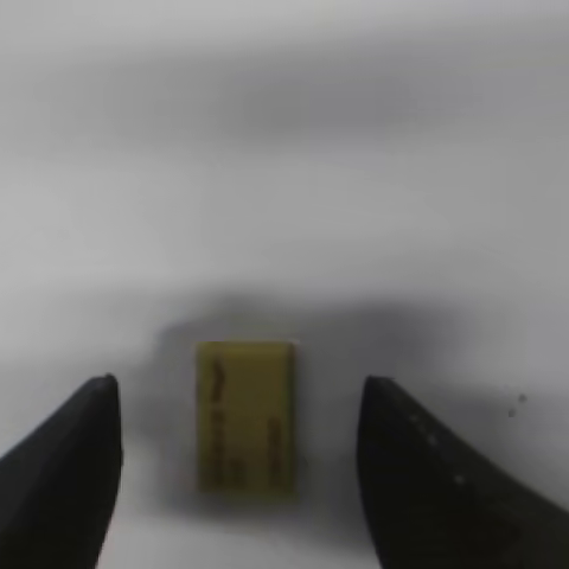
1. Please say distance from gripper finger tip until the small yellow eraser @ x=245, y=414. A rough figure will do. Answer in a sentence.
From the fingertips, the distance to the small yellow eraser @ x=245, y=414 comes to 1 centimeter.
